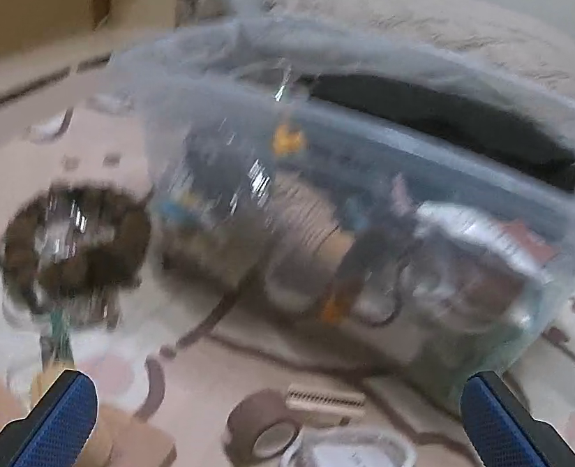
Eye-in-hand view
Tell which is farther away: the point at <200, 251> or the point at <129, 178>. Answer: the point at <129, 178>
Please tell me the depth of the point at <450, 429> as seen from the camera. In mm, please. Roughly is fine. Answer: 285 mm
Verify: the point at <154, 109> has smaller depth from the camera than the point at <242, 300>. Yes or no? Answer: yes
